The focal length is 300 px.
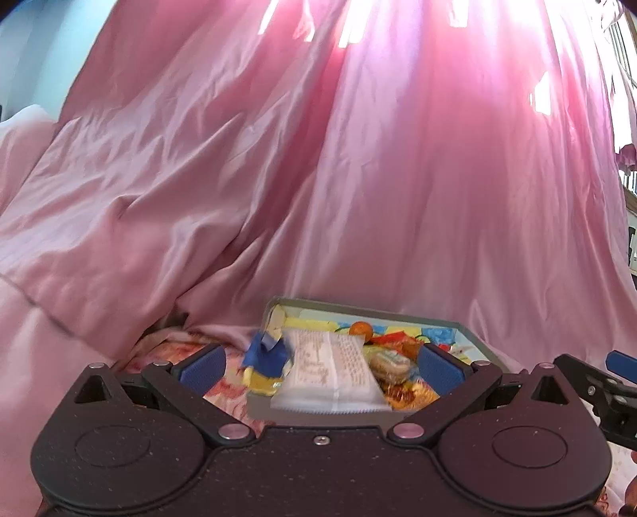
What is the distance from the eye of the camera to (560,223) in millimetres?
446

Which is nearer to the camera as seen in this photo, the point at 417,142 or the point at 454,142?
the point at 417,142

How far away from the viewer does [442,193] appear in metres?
0.505

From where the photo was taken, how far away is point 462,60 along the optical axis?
458mm

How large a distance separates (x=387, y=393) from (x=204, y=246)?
1.002 feet

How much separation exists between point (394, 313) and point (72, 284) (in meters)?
0.468

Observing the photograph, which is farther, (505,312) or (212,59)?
(505,312)

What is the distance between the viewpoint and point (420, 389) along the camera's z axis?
0.319m

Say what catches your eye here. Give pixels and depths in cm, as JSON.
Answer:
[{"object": "blue-wrapped sweet", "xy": [265, 352], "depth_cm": 34.4}, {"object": "grey box", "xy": [319, 416], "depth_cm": 25.6}, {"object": "white wrapped packet", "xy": [329, 368], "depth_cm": 26.6}]

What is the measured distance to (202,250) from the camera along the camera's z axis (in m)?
0.392

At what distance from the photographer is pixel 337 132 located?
1.395ft

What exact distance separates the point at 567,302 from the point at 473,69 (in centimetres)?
54.5

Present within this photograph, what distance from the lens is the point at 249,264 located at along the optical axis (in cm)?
45.9

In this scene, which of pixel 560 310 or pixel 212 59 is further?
pixel 560 310

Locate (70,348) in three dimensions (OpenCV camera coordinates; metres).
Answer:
(-0.238, 0.070, 0.201)

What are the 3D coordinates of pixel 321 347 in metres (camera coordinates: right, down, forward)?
(0.000, 0.075, 0.303)

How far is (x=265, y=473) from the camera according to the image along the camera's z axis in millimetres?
48

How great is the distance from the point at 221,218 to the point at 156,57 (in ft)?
1.392
